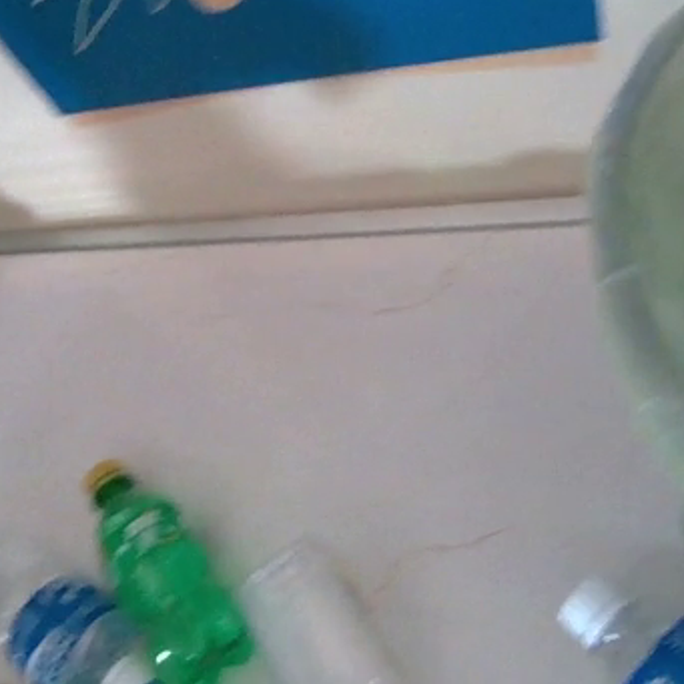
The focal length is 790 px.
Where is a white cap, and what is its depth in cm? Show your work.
Position in the image: (594, 604)
Opposite edges: (569, 635), (613, 585)
Apparent size = sqrt((613 - 569)^2 + (635 - 585)^2) = 67 px
Real size: about 3.3 cm
Distance from the camera = focal length * real size / apparent size = 790 * 3.3 / 67 = 38.9 cm
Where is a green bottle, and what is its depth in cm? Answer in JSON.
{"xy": [185, 610], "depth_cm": 44.0}
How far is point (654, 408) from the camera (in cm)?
20.1
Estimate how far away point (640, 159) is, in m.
0.245
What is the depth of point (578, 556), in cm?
43.5
